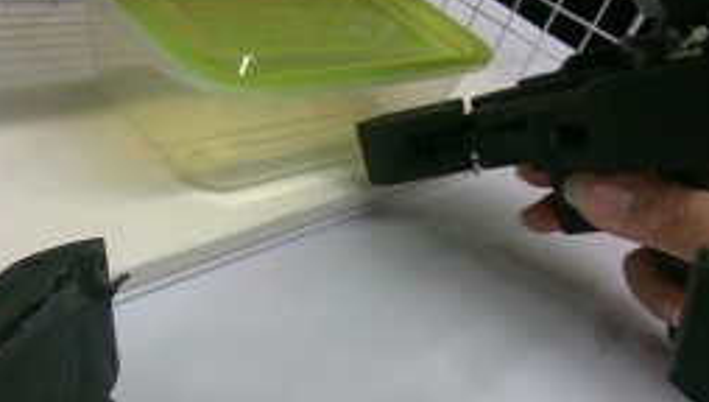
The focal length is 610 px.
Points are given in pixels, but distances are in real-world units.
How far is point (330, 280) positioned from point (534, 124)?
0.087 meters

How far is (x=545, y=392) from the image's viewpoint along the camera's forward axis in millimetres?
209

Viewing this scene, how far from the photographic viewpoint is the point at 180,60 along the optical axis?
180 mm

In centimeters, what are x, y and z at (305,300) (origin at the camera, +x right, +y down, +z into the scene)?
(-1.7, 3.4, 20.5)

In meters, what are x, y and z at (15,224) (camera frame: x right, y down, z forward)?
(-0.097, 0.007, 0.169)

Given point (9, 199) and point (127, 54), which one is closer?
point (9, 199)

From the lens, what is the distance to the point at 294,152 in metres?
0.229

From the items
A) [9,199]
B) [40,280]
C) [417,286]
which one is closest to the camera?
[40,280]

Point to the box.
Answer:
(263, 20)

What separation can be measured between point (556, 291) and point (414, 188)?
77 mm

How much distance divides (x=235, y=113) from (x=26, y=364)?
0.450ft

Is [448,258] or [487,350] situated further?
[448,258]

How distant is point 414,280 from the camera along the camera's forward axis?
23.3cm

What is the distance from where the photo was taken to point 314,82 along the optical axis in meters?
0.196

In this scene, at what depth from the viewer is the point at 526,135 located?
0.664ft

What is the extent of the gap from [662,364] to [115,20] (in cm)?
24.2

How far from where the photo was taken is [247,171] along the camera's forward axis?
0.222 m

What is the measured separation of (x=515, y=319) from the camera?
9.23 inches
